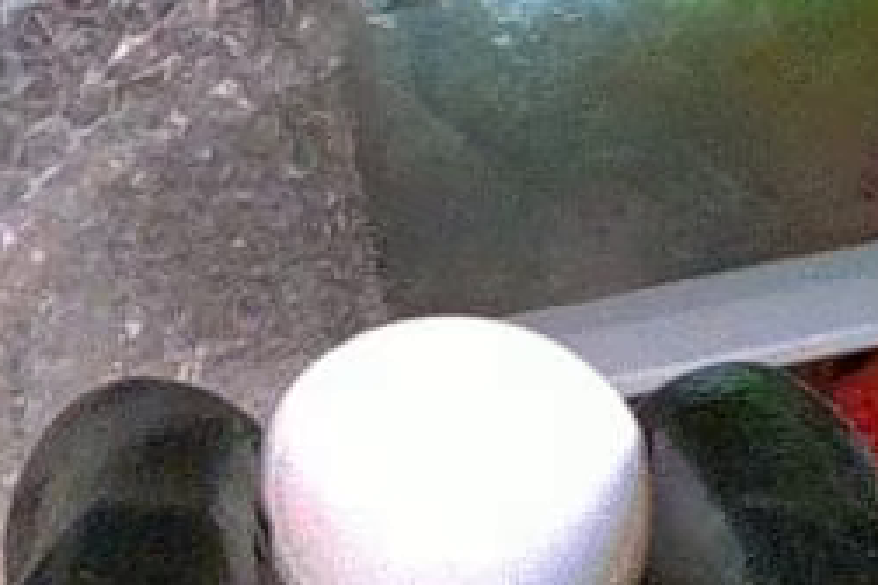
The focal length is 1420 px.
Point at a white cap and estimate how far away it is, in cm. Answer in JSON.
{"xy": [451, 468], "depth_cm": 9.0}
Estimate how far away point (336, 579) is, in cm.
8.7
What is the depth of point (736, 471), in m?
0.080
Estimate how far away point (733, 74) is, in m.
0.500
